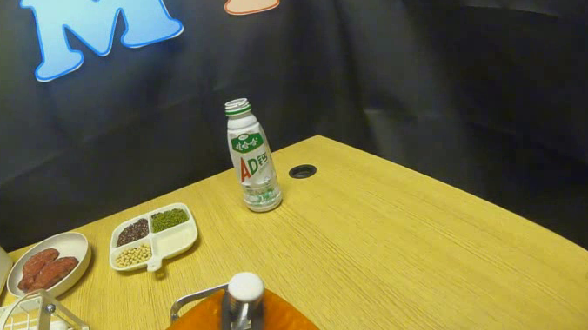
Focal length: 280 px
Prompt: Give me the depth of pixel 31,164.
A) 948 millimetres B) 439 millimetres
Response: B

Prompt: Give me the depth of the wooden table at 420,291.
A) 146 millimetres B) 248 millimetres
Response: B

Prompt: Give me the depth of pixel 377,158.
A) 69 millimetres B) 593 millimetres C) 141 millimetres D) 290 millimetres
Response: B

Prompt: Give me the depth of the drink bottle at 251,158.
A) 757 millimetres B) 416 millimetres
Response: B

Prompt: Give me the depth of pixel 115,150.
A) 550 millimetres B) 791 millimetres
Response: A

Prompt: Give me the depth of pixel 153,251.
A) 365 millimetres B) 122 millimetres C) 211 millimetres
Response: A

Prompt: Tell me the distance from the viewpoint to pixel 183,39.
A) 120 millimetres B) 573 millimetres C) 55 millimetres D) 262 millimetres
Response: B

